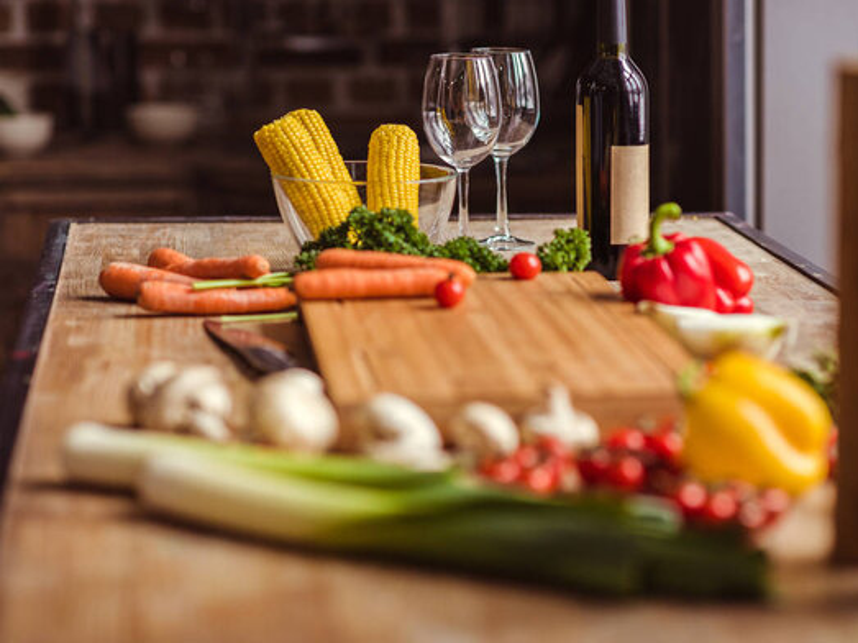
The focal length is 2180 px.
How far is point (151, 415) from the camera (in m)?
1.577
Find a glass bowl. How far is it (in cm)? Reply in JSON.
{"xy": [427, 197], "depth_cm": 217.3}
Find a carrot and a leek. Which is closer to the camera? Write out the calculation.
Carrot: at (391, 263), depth ≈ 196.6 cm
Leek: at (419, 517), depth ≈ 140.9 cm
Compare the depths: 140.9 < 196.6
Answer: leek
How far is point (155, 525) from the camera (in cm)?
146.9
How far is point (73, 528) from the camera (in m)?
1.463
